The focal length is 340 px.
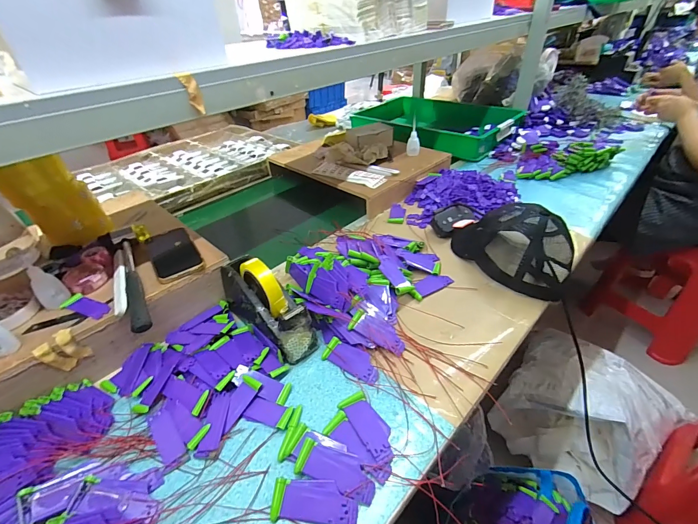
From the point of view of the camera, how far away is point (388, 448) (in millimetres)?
393

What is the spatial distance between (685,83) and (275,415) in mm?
2307

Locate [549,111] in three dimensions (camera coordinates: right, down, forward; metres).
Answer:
(0.759, -0.568, 1.283)

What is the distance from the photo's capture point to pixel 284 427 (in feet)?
1.381

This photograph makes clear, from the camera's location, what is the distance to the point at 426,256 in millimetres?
679

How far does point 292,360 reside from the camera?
0.492m

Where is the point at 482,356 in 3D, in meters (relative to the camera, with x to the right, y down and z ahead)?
(0.194, 0.138, 0.493)

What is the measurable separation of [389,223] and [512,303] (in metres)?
0.333

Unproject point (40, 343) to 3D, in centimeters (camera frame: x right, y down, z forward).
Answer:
(-40.5, 10.7, 44.5)

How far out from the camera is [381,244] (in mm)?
664

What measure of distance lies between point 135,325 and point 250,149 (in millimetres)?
912

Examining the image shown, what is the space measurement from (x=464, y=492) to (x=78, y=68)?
0.946 m

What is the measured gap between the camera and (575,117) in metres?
1.244

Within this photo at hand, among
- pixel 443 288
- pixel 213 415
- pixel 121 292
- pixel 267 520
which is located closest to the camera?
pixel 267 520

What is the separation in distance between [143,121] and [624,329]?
71.50 inches

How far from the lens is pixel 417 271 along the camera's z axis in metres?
0.644

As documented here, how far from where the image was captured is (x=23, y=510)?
1.108 ft

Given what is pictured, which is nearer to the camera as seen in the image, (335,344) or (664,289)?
(335,344)

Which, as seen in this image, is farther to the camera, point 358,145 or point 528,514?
point 358,145

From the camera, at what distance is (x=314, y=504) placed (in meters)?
0.353

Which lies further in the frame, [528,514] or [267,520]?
[528,514]

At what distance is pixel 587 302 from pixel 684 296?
1.065 ft

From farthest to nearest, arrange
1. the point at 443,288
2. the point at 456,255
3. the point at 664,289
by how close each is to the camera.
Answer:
the point at 664,289 → the point at 456,255 → the point at 443,288
